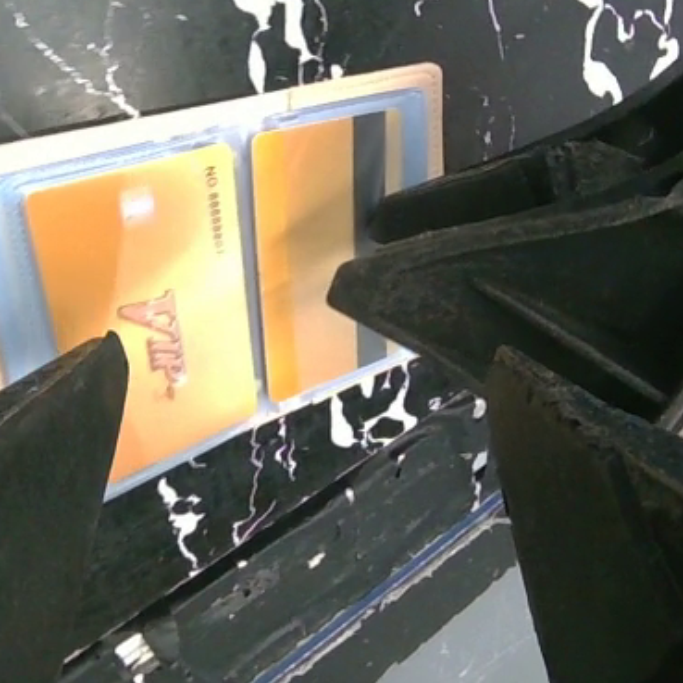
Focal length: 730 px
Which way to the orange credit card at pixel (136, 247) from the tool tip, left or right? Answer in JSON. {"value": "left"}
